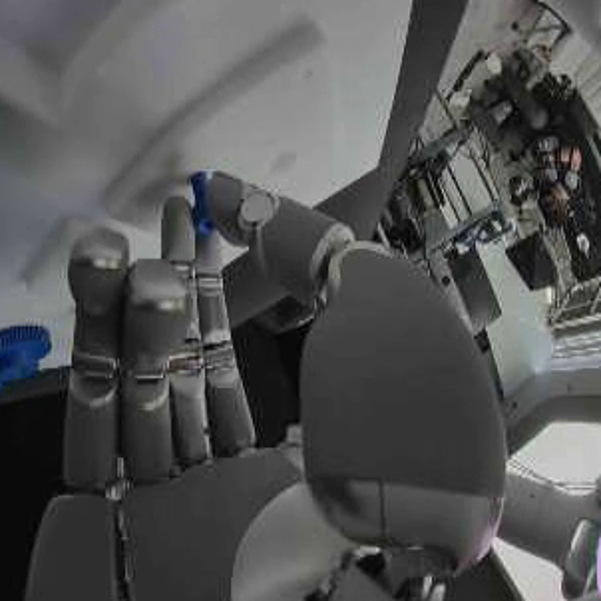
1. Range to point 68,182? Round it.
Roughly 8 centimetres.
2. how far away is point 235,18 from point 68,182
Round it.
About 8 centimetres apart.
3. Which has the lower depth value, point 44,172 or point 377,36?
Point 44,172 is closest.
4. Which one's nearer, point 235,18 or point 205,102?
Point 235,18 is nearer the lens.
